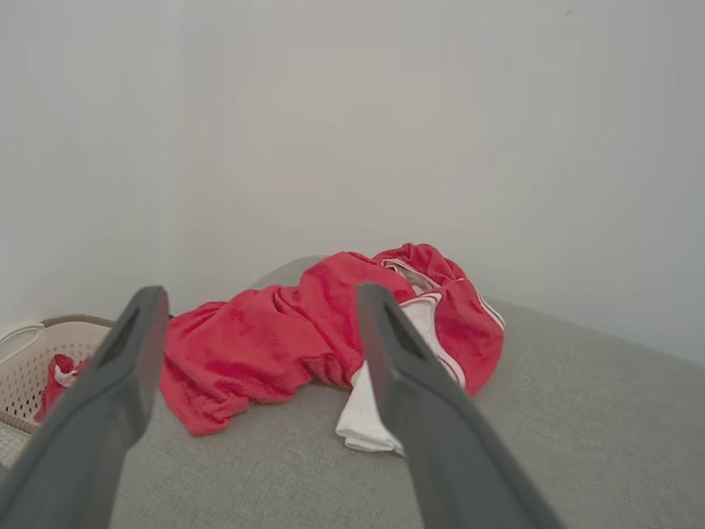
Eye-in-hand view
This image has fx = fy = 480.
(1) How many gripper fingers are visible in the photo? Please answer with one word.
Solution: Two
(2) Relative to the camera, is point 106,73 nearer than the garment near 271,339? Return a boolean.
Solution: False
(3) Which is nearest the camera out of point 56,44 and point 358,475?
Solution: point 358,475
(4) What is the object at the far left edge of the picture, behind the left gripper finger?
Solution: It is a beige basket with small holes in its side.
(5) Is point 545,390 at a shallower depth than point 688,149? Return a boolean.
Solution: True
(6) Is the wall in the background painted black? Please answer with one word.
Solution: No
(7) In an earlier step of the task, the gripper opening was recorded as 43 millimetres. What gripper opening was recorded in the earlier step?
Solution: 43 millimetres
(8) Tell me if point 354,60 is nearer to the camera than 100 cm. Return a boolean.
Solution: True
